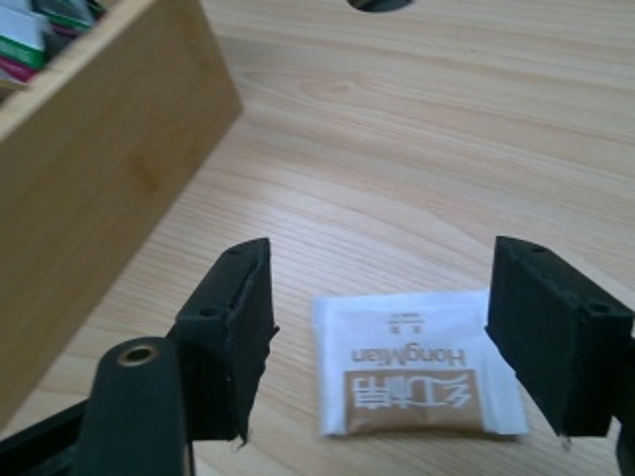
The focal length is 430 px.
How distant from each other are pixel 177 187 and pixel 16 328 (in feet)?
0.284

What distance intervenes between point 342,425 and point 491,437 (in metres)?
0.048

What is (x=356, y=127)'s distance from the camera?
8.59 inches

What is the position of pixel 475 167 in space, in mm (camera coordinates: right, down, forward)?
(72, -32, 192)

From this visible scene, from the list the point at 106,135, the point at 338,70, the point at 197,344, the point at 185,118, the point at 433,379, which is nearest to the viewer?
the point at 197,344

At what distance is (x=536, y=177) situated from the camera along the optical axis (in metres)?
0.184

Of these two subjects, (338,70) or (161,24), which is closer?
(161,24)

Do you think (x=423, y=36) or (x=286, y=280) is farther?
(x=423, y=36)

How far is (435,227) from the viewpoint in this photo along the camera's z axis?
0.588 ft

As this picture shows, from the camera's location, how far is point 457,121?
20.9 centimetres

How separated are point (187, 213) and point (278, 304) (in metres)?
0.068

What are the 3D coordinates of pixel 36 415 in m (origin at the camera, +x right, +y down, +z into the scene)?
(-0.104, 0.066, 0.165)

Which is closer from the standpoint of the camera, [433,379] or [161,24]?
[433,379]

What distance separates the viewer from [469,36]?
0.797 ft

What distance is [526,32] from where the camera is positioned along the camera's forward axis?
0.237 meters

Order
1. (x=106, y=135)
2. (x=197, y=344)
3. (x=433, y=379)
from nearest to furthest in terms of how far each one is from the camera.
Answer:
(x=197, y=344) < (x=433, y=379) < (x=106, y=135)

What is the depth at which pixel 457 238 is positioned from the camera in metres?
0.174

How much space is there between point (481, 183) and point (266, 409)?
129 mm

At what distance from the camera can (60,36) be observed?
0.155 meters

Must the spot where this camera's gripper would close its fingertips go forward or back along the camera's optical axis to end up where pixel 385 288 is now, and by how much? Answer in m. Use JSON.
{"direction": "forward", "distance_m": 0.057}

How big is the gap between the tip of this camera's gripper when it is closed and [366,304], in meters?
0.056

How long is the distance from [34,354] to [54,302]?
2.0cm

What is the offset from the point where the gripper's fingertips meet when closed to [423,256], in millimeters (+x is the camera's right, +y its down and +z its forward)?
(27, -1, 61)

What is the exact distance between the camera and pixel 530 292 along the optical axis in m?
0.081

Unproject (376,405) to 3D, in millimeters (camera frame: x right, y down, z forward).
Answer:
(20, 57, 144)

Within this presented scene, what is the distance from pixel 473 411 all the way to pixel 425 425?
0.053 feet

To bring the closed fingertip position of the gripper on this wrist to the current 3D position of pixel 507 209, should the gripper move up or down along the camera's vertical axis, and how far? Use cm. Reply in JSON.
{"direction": "up", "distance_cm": 2.1}
